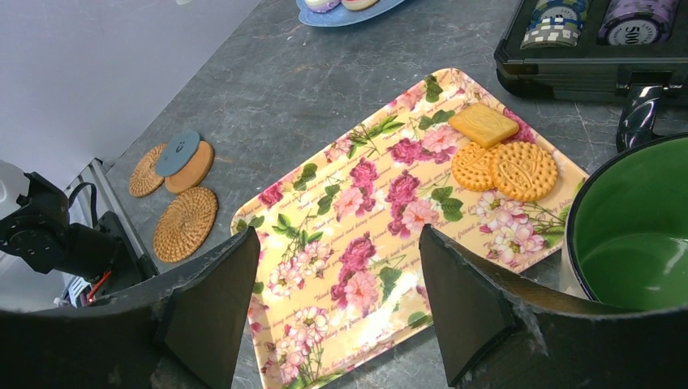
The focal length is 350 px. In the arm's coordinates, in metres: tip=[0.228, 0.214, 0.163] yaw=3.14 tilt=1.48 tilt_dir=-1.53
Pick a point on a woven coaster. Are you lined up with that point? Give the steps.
Woven coaster: pixel (187, 219)
Spot straight below the gripper: (428, 316)
Gap right in the picture ≈ -0.293 m
Gap up in the picture ≈ 0.155 m
Picture right, in the arm's axes = (cos(yaw), sin(yaw)) = (cos(3.14), sin(3.14)) = (-1.000, 0.002)
Picture up, in the arm's axes = (-sin(yaw), cos(yaw)) = (-0.002, -1.000)
Move = gap right · picture right + gap up · picture up = -0.293 · (-1.000, 0.002) + 0.155 · (-0.002, -1.000) = (0.293, -0.156) m
New position = tip + move = (0.228, 0.214) + (0.293, -0.156) = (0.521, 0.058) m
Length of the move = √(0.293² + (-0.156)²) = 0.332 m
Lined up (within 0.02 m)? 0.332 ≥ 0.02, so no
